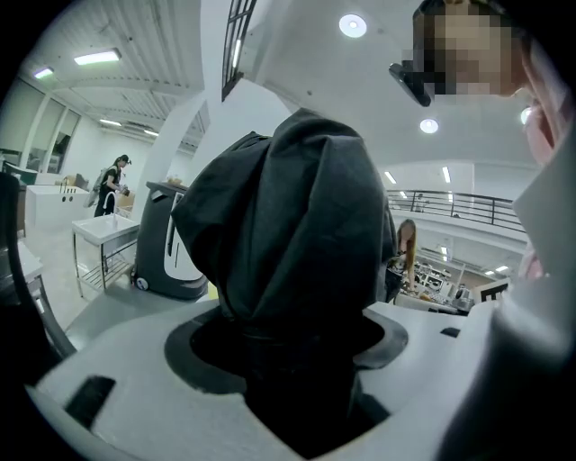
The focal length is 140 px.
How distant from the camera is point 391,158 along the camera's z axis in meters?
5.019

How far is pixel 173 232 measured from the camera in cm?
95.3

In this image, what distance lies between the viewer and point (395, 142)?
13.457 ft

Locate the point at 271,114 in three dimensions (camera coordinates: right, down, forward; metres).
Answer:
(-0.355, -2.377, 2.296)

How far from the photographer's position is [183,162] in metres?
3.601

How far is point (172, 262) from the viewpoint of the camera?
0.974 m

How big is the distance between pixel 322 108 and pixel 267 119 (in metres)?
3.754

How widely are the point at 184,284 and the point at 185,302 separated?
186 mm

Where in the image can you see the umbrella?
[288,226]

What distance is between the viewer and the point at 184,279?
3.446 feet

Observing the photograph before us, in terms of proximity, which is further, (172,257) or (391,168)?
(391,168)

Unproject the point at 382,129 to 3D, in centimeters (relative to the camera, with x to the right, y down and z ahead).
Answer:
(362.5, -388.0, 388.0)

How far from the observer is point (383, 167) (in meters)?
5.919

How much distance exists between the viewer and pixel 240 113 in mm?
2075

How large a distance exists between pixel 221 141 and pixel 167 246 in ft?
6.830

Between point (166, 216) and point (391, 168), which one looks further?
point (391, 168)

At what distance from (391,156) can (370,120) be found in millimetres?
2110
